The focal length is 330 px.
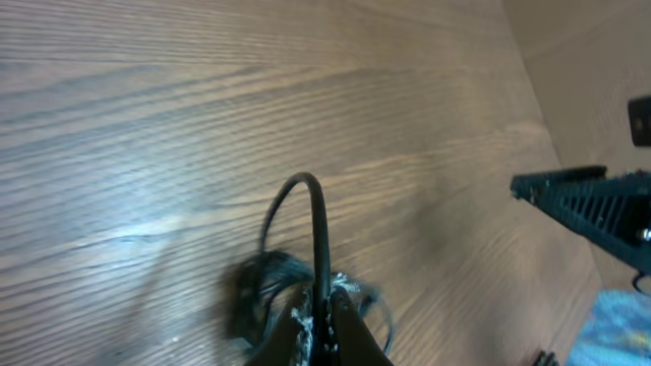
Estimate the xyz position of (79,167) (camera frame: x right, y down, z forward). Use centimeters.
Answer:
(-16.5, -1.1, 21.9)

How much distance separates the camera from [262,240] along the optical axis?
0.287 m

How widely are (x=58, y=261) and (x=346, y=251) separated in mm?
233

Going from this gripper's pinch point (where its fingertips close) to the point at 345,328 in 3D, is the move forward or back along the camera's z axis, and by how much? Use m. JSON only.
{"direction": "back", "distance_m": 0.029}

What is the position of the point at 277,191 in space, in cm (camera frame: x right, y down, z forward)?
(-4.5, 0.7, 30.6)

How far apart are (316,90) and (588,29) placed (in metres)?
0.732

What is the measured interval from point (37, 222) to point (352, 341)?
0.228 metres

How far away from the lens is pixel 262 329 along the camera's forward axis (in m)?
0.253

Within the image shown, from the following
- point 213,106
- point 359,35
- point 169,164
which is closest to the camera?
point 169,164

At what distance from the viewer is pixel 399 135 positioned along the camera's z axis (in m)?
0.436

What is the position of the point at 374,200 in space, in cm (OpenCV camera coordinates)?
(5.6, 1.9, 38.2)

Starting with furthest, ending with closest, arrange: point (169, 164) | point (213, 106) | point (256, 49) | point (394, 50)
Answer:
1. point (394, 50)
2. point (256, 49)
3. point (213, 106)
4. point (169, 164)

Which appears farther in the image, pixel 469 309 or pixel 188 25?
pixel 469 309

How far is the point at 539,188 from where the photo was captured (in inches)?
11.91

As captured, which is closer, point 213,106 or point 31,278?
point 31,278

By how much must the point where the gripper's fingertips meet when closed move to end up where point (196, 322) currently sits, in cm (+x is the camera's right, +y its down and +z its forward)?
(-9.4, 6.8, 14.5)

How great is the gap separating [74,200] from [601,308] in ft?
3.591

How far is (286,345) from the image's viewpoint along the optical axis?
60 millimetres

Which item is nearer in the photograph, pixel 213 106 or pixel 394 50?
pixel 213 106

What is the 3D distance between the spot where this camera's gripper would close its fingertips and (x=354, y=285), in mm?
251

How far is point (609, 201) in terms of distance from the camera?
0.728 ft

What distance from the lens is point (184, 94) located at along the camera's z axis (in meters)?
0.274

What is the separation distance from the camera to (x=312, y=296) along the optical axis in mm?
87

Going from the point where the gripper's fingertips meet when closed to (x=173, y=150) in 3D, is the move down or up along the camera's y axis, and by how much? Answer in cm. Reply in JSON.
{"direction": "up", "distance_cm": 6.0}

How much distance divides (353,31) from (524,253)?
0.475 m

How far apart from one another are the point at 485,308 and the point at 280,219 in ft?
1.149

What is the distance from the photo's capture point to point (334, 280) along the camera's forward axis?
1.054ft
